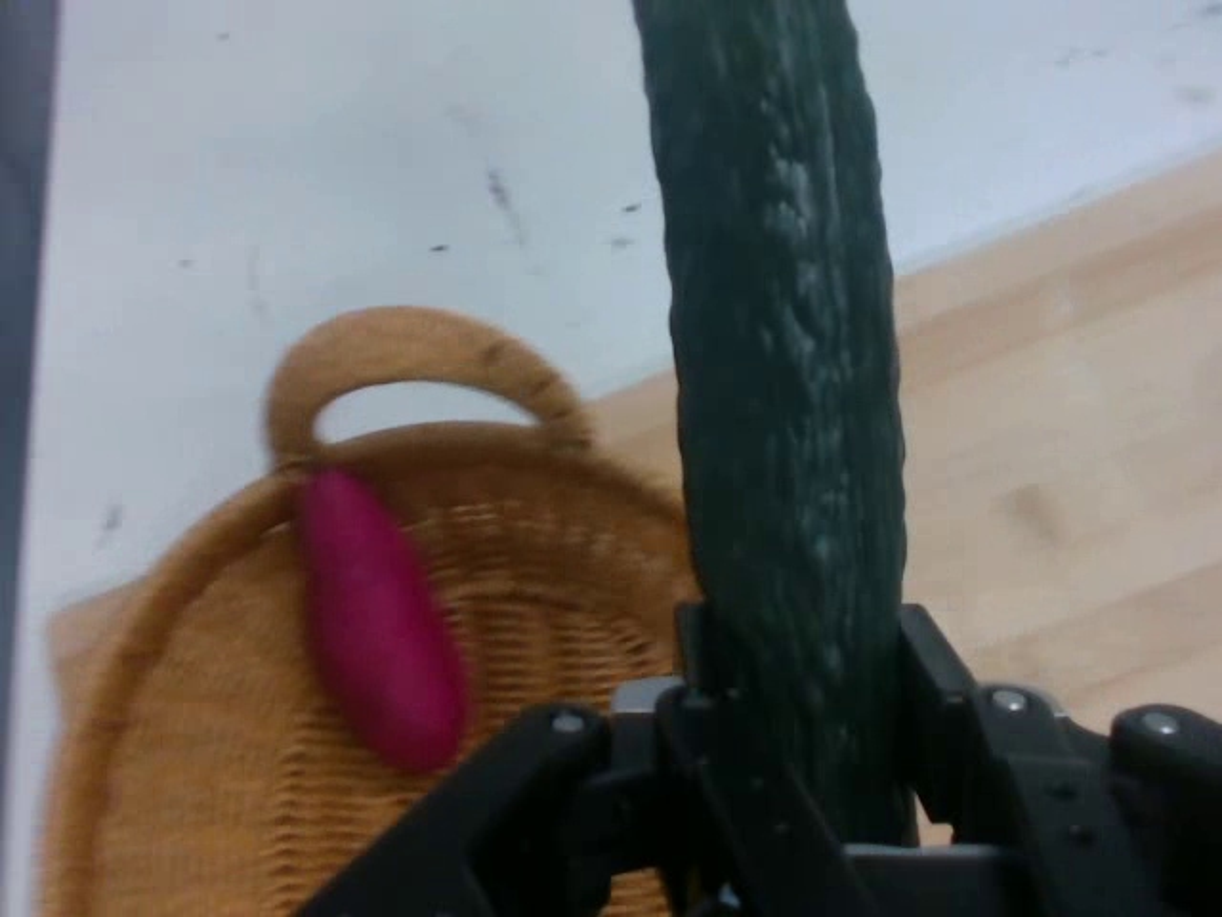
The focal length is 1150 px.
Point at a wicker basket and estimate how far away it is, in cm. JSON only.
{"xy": [174, 669], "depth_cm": 38.2}
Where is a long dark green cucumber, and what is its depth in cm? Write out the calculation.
Location: (774, 383)
Edge pixels: (679, 430), (898, 407)
Apparent span = sqrt((898 - 679)^2 + (430 - 407)^2) = 220 px
Physical span: about 3.0 cm
Distance from the camera = focal length * physical span / apparent span = 1150 * 3.0 / 220 = 15.7 cm
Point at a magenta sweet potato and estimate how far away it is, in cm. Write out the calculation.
Location: (377, 619)
Edge pixels: (311, 650), (433, 596)
Apparent span = sqrt((433 - 311)^2 + (650 - 596)^2) = 133 px
Physical span: about 4.1 cm
Distance from the camera = focal length * physical span / apparent span = 1150 * 4.1 / 133 = 35.5 cm
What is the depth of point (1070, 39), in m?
0.455
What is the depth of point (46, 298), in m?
0.496
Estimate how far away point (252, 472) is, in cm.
46.1
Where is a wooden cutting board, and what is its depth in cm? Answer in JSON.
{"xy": [1070, 440], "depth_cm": 41.4}
